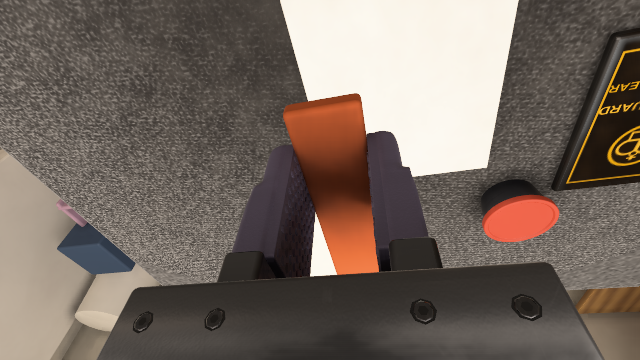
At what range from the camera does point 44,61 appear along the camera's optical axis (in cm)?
35.4

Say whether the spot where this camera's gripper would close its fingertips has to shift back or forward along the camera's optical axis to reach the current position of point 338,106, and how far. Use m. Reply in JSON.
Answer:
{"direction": "back", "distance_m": 0.028}

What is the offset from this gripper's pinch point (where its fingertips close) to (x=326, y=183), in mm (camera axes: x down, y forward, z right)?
(4, -4, -5)

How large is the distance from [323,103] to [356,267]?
0.101m

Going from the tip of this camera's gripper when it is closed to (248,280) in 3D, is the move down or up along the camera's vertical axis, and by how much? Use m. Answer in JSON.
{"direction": "down", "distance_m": 0.026}

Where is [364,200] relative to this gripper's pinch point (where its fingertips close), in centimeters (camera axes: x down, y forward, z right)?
(1.2, 0.2, 1.2)

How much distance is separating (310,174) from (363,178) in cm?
2.2

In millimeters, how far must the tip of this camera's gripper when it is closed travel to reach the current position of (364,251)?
51

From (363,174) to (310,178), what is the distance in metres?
0.022

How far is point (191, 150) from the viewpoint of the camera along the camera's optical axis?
435mm

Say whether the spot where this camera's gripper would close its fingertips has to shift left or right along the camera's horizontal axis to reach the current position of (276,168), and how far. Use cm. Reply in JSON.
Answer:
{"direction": "left", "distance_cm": 2.4}

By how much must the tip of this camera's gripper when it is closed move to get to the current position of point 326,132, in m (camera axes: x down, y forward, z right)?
(-0.014, -0.021, -0.006)

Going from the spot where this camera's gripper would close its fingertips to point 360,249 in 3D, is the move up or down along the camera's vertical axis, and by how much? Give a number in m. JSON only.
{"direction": "down", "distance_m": 0.039}

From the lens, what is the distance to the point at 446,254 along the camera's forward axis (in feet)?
1.895

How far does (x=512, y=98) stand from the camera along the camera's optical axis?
355 millimetres

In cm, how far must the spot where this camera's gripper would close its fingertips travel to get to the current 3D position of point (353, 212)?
2.1

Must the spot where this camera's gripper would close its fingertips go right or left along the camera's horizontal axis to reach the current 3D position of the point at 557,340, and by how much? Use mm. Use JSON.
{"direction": "right", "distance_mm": 31}

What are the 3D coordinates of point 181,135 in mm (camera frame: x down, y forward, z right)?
(-61, 418, -189)

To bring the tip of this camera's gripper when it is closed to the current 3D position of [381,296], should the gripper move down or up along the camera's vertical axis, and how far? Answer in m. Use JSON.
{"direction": "down", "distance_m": 0.026}

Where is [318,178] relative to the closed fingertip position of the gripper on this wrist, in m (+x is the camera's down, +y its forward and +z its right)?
(0.002, -0.005, -0.008)
